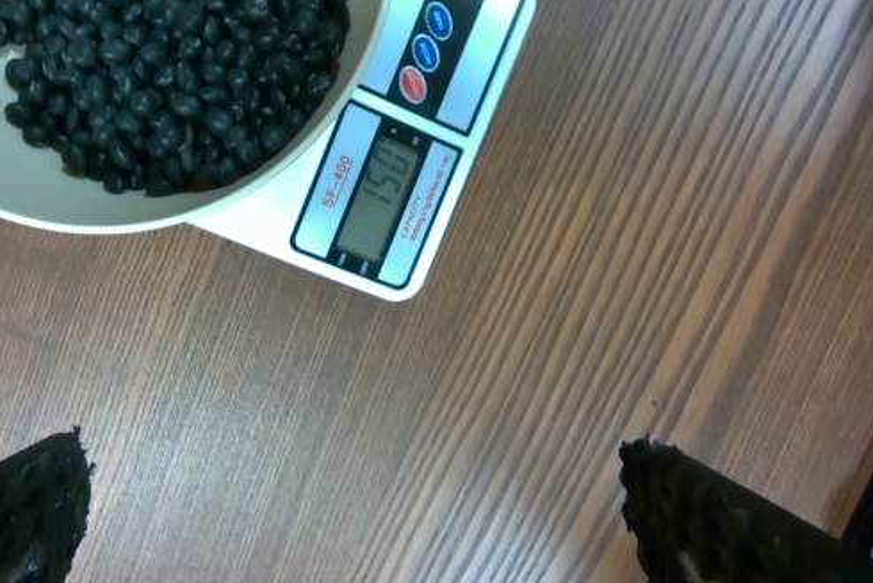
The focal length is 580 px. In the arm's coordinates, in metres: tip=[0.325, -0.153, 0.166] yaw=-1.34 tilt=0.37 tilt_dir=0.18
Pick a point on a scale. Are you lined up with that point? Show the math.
Scale: pixel (355, 211)
Where the gripper would land: (361, 301)
Offset right in the image ≈ -0.003 m
Offset up in the image ≈ 0.043 m
Image right, in the arm's axes = (cos(yaw), sin(yaw)) = (cos(-1.34), sin(-1.34)) = (0.229, -0.973)
Image up, in the arm's axes = (-sin(yaw), cos(yaw)) = (0.973, 0.229)
Move = offset right × image right + offset up × image up = -0.003 × (0.229, -0.973) + 0.043 × (0.973, 0.229) = (0.041, 0.013) m
New position = tip + move = (0.325, -0.153) + (0.041, 0.013) = (0.366, -0.140) m
Distance to move = √(0.041² + 0.013²) = 0.043 m
Lined up (within 0.02 m)? 0.043 ≥ 0.02, so no
